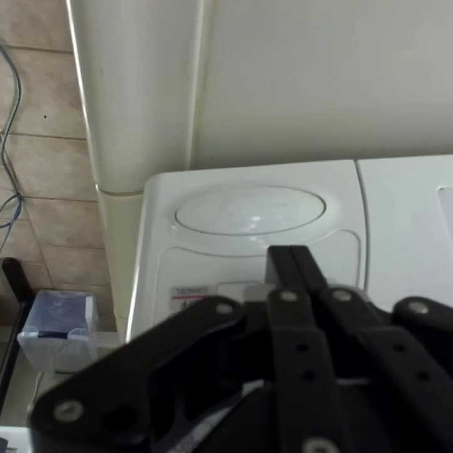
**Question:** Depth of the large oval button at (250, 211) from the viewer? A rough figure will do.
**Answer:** Estimated at 20 centimeters.

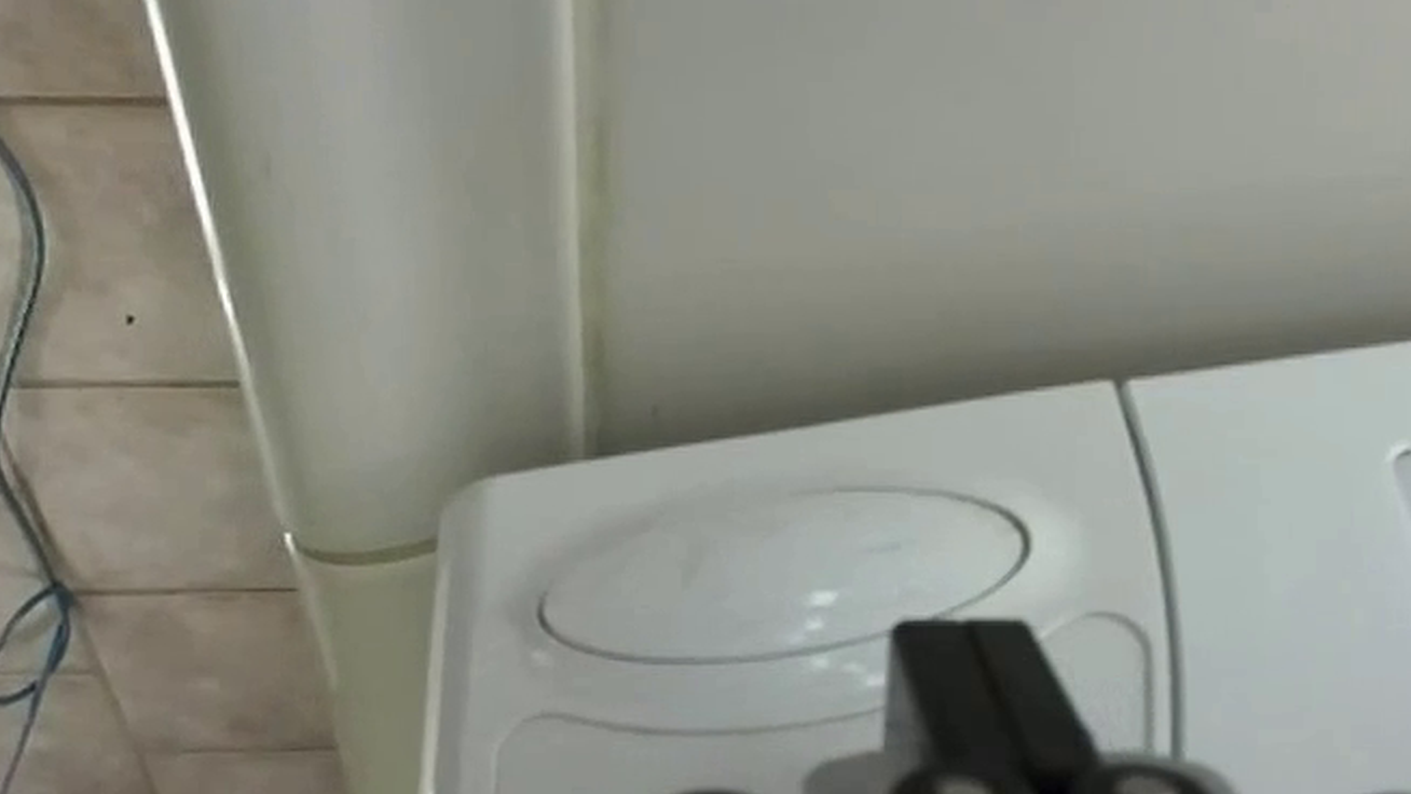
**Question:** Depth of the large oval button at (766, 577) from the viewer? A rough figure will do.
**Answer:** Estimated at 21 centimeters.

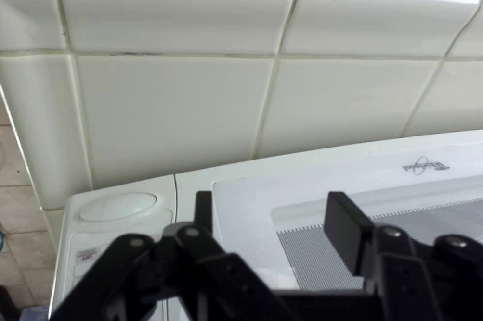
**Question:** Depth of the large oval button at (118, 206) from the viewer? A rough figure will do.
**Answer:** Estimated at 29 centimeters.

